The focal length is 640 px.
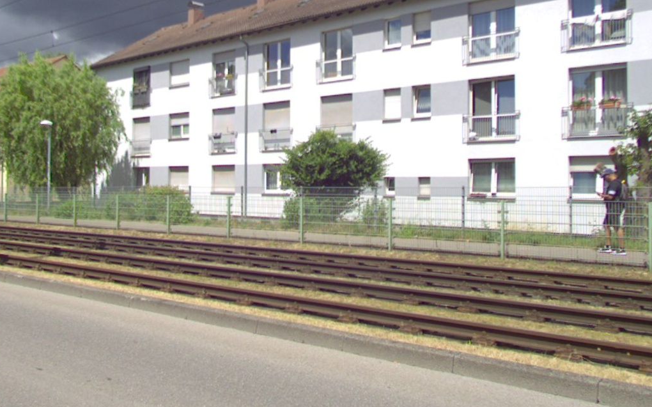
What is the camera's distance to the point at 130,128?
117 feet

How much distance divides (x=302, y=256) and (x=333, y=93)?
14054mm

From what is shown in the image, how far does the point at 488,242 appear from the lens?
12.9 meters

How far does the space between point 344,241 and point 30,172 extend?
2155cm

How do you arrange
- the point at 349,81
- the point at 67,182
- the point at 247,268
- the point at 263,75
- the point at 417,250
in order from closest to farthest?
the point at 247,268
the point at 417,250
the point at 349,81
the point at 263,75
the point at 67,182

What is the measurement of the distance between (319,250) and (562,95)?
1080 cm

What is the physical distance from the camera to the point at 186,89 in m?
32.6

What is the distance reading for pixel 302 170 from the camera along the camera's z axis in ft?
71.0

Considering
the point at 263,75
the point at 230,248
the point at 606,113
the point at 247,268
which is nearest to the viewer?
the point at 247,268

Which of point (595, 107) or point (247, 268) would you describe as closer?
point (247, 268)

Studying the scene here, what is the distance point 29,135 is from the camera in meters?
31.3

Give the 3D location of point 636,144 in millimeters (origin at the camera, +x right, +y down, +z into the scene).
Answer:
(9234, -1759, 19974)

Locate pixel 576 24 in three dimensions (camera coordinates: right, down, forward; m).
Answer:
(7.88, -5.53, 20.77)

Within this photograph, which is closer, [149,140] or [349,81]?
[349,81]

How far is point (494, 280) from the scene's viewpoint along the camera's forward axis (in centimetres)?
1126

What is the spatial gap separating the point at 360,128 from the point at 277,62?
293 inches

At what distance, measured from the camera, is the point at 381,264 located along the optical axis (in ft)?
41.6

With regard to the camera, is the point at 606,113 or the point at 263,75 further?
the point at 263,75

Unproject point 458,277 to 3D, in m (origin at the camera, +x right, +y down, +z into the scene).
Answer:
(2.05, 1.11, 10.29)

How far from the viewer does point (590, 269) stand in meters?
11.8

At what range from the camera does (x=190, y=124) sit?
3240cm

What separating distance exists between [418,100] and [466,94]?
222cm

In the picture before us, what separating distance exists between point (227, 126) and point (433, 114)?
37.1 ft
